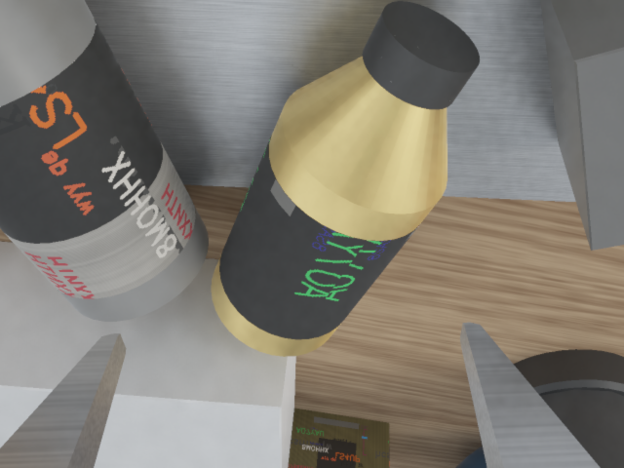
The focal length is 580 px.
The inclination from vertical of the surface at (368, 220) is 83°.
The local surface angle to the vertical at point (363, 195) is 59°.
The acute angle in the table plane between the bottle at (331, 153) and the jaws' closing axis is 67°.
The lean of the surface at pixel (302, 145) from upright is 31°.
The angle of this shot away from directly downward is 49°.
